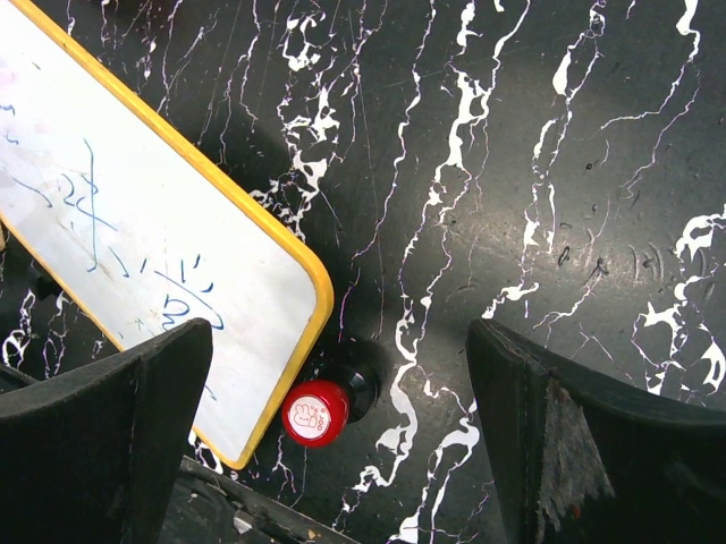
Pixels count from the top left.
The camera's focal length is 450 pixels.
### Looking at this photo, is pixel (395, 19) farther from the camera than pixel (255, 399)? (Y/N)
Y.

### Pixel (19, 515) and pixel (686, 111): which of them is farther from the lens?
pixel (686, 111)

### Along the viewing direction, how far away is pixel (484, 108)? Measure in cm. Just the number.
29.0

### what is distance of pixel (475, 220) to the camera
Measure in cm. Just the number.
29.0

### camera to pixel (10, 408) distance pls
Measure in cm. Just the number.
7.0

